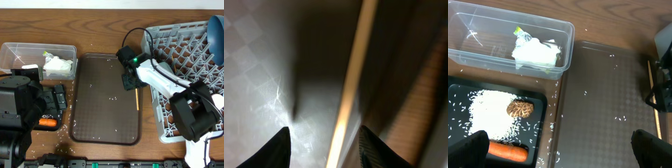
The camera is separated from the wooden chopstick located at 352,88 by 4.0 inches.
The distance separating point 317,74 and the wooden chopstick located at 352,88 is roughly 1.0 inches.
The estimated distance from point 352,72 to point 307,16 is 1.6 inches.
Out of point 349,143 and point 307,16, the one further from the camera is point 349,143.
